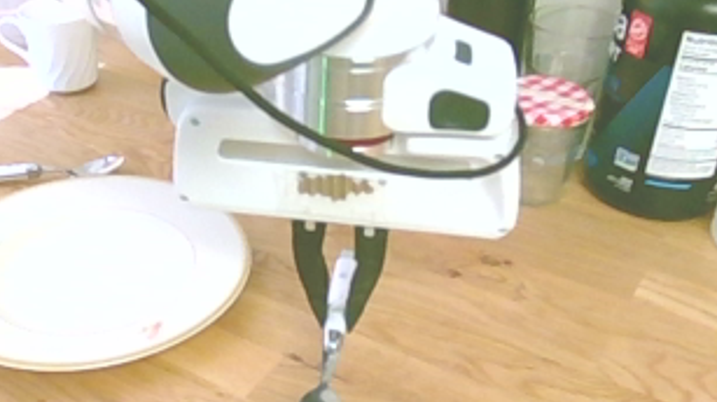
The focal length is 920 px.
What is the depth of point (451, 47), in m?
0.463
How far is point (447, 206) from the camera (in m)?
0.513
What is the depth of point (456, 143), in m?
0.473
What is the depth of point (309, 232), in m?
0.553
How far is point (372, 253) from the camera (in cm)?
55.6
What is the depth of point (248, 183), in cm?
52.7
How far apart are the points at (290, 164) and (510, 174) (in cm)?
11.9
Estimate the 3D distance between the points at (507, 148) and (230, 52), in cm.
17.9
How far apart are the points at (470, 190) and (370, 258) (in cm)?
8.2
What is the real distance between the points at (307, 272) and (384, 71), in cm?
16.8
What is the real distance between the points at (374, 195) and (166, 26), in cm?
19.9
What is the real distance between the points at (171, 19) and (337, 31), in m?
0.074
